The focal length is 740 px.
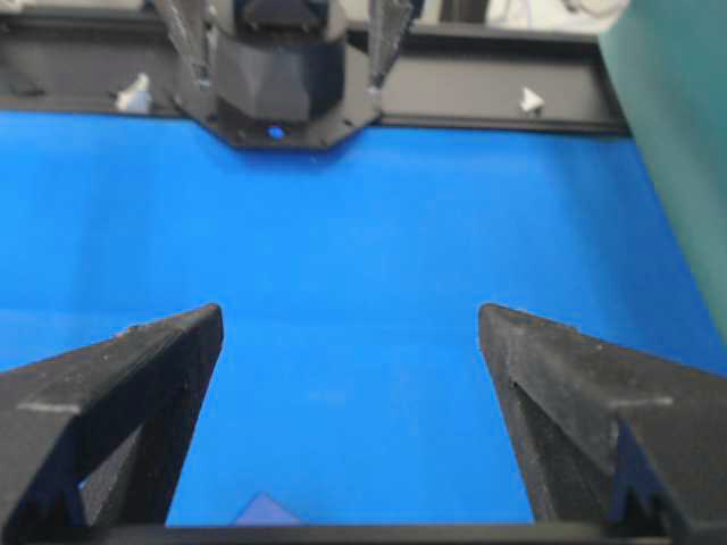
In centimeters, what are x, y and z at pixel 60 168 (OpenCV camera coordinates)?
(-25.6, -9.7, 63.0)

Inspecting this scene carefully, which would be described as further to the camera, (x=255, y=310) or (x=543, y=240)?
(x=543, y=240)

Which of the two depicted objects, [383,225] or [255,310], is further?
[383,225]

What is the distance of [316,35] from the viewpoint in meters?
0.65

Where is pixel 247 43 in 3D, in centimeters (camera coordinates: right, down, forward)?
(-9.7, -20.5, 63.5)

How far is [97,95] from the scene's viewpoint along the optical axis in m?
0.71

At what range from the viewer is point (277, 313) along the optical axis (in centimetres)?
56.3

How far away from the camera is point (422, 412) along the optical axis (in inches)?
20.62

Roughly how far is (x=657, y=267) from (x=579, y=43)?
310mm

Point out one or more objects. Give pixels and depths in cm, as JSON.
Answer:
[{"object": "block", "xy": [264, 509], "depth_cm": 42.3}]

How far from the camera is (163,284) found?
1.865 ft

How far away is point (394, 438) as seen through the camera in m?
0.51

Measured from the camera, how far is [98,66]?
743 millimetres

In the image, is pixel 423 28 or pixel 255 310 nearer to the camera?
pixel 255 310

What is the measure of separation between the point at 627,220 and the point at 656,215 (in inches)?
1.25

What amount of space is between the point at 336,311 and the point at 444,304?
0.284 feet

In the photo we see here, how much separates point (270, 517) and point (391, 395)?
140 mm

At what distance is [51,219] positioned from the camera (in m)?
0.59
